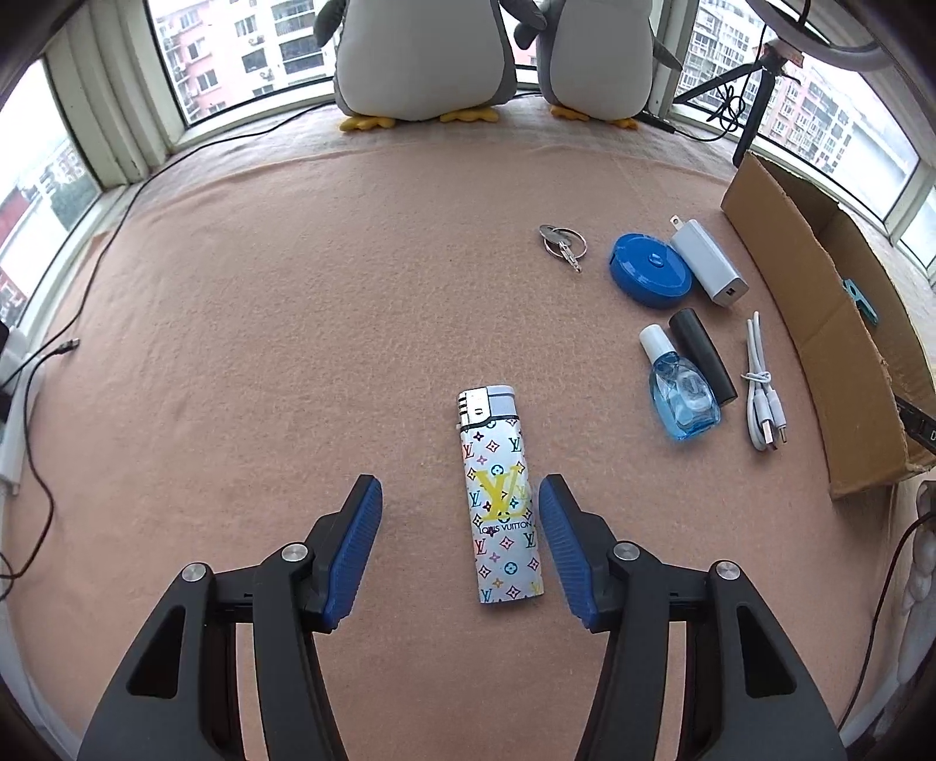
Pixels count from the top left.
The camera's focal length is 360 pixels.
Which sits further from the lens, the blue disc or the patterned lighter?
blue disc
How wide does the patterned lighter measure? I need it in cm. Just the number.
2.2
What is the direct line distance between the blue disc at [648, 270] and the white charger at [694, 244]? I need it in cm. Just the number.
3.9
